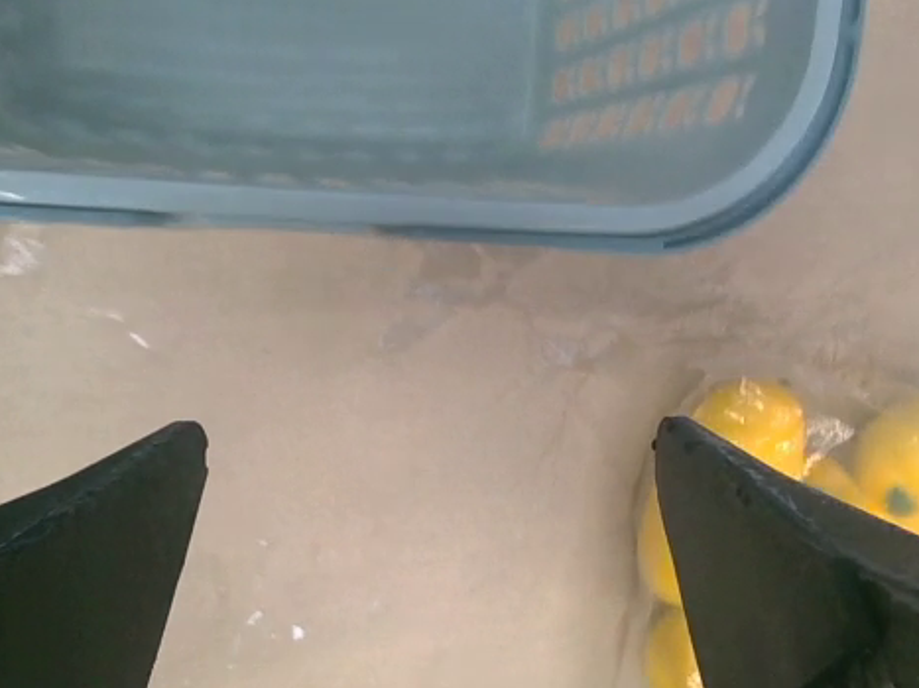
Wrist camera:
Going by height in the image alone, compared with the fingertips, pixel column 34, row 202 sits higher.
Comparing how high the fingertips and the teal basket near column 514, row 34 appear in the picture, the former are lower.
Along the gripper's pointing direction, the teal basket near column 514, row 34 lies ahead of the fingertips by 255 mm.
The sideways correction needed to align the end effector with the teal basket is 31 mm right.
